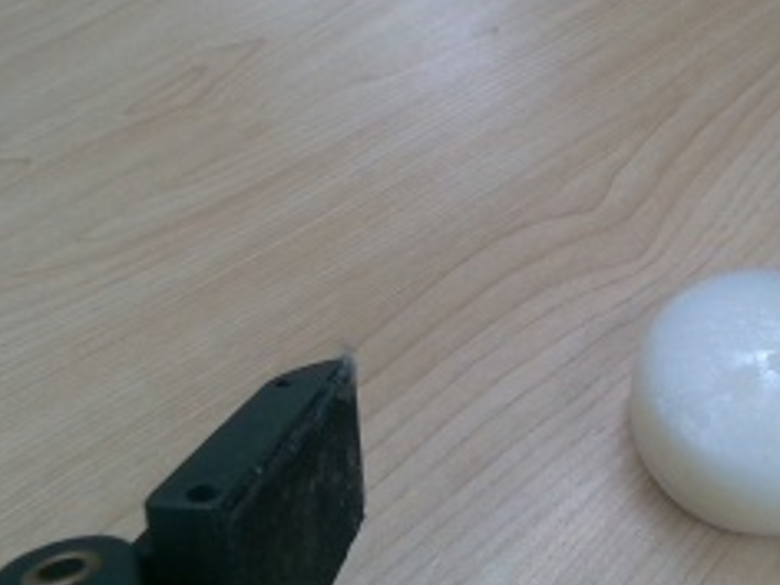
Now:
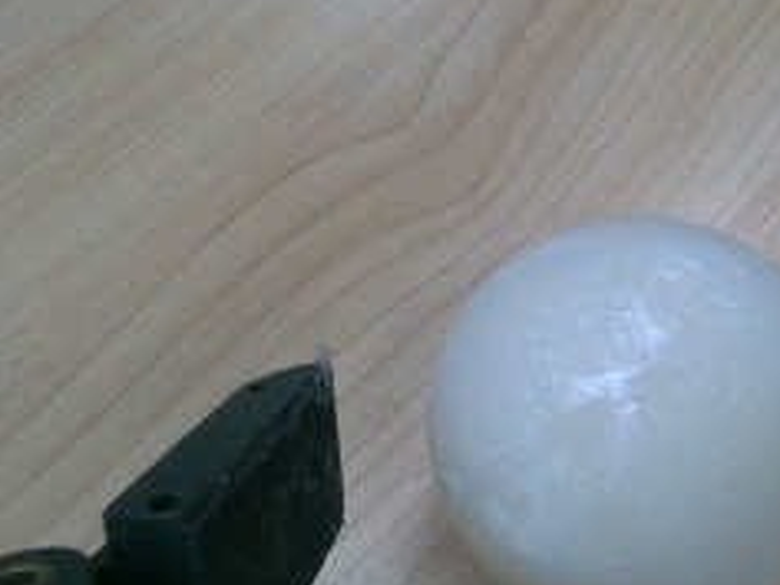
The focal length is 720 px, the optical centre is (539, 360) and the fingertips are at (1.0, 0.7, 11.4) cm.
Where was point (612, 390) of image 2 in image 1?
[759, 361]
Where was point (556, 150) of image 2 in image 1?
[697, 236]
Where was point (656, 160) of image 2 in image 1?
[764, 249]
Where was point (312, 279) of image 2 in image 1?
[526, 300]
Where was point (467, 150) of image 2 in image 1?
[635, 230]
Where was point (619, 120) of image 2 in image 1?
[740, 221]
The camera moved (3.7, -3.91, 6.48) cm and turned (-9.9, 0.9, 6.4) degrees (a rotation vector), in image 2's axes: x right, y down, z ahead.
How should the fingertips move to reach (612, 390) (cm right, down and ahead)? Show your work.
In image 1: (759, 361)
Lens distortion: small
With the camera's turn undone = (759, 361) rotated by (9.9, -0.9, -6.4) degrees = (742, 211)
Shift in y = 211 − 390 = -179 px
Pixels from centre = 211 − 360 = -149 px
Depth = (focal length × move down − pixels from centre × move ahead) / shift = (720 × (-3.91) − (-149) × 6.48) / (-179) = (-2815.2 − (-965.52)) / (-179) = -1849.68 / (-179) = 10.3 cm
Right of the camera = (x − centre x) × depth / focal length = (612 − 539) × 10.3 / 720 = 1.0 cm
Down from the camera = (y − centre y) × depth / focal length = (390 − 360) × 10.3 / 720 = 0.4 cm
From the fingertips = (right, down, depth) − fingertips = (1.0, 0.4, 10.3) − (1.0, 0.7, 11.4) = (0.0, -0.3, -1.1) cm
Between the fingers? yes
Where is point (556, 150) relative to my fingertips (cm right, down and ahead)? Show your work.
In image 1: (697, 236)
Lens distortion: small
With the camera's turn undone = (697, 236) rotated by (9.9, -0.9, -6.4) degrees = (670, 86)
Shift in x = 670 − 556 = 114 px
Pixels from centre = 670 − 539 = 131 px
Depth = (focal length × move right − pixels from centre × move ahead) / shift = (720 × 3.7 − 131 × 6.48) / 114 = (2664 − 848.88) / 114 = 1815.12 / 114 = 15.9 cm
Right of the camera = (x − centre x) × depth / focal length = (556 − 539) × 15.9 / 720 = 0.4 cm
Down from the camera = (y − centre y) × depth / focal length = (150 − 360) × 15.9 / 720 = -4.6 cm
From the fingertips = (right, down, depth) − fingertips = (0.4, -4.6, 15.9) − (1.0, 0.7, 11.4) = (-0.6, -5.3, 4.5) cm
Between the fingers? no
